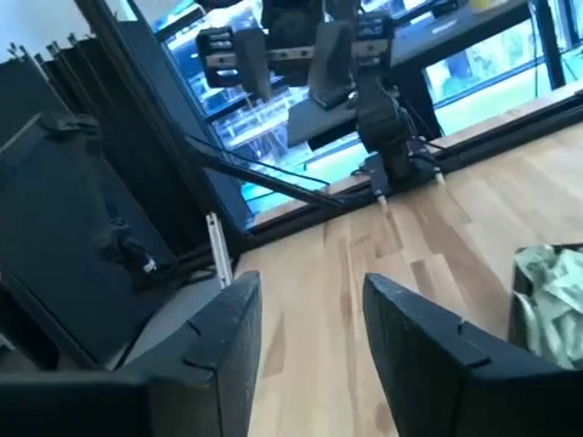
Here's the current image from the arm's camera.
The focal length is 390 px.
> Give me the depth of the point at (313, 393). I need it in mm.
Approx. 429 millimetres.
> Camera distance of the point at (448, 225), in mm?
Approx. 584 millimetres.
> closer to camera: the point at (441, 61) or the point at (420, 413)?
The point at (420, 413).
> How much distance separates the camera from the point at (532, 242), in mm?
Approx. 475 millimetres.
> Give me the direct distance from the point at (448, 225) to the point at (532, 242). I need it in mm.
Approx. 124 millimetres.
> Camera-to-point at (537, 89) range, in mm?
Approx. 2769 millimetres.
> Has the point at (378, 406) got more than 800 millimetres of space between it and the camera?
No.
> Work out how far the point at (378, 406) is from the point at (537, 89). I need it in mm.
Approx. 3080 millimetres.
